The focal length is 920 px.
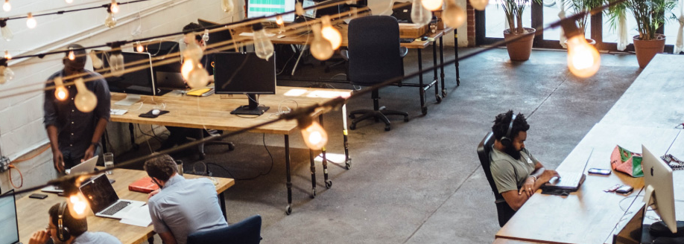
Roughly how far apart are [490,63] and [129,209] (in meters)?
6.52

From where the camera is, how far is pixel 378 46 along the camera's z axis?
853 centimetres

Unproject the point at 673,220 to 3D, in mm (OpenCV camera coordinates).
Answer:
(1558, 464, 4425)

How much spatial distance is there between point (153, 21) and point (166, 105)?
1454 mm

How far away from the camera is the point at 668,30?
1101cm

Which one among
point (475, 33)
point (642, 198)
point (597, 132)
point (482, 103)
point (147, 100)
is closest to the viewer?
point (642, 198)

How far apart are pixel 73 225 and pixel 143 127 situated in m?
4.65

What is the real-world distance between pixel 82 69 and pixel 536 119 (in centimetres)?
431

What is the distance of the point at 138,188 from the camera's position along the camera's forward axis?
5.81 metres

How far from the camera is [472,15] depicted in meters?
11.9

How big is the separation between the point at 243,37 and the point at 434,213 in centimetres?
404

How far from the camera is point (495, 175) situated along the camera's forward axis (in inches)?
216

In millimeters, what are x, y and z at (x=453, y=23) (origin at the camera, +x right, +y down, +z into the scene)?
(347, -308, 2886)

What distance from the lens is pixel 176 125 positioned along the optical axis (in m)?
7.20

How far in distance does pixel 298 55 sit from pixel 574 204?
6833mm

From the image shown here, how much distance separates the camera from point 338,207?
273 inches

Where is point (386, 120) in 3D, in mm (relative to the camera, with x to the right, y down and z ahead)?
(422, -11, 8813)

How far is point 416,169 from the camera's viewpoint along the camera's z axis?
25.1ft

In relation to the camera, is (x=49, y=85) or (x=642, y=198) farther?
(x=49, y=85)

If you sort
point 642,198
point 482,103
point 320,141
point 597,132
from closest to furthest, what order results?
point 320,141, point 642,198, point 597,132, point 482,103

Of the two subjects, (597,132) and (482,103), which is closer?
(597,132)

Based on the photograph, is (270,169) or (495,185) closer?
(495,185)

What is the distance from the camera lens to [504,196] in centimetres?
549
